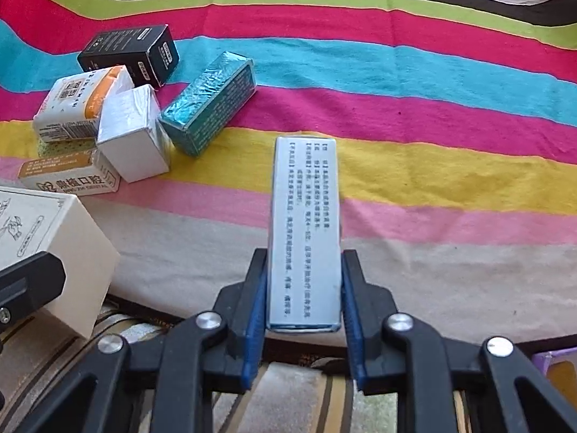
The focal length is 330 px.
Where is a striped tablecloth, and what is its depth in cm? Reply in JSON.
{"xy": [464, 95], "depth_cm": 23.2}
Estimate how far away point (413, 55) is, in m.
0.258
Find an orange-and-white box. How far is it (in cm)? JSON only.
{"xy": [70, 178], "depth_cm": 17.8}
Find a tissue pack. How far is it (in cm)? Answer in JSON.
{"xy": [81, 103], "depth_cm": 18.2}
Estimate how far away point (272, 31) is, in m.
0.283
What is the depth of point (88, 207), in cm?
19.0
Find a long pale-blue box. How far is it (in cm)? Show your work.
Pixel: (305, 230)
Endpoints: (269, 234), (339, 234)
Span in pixels = 339 - 269 = 70 px
Real span ≈ 2.4 cm
Distance = focal length * real span / span in pixels = 330 * 2.4 / 70 = 11.3 cm
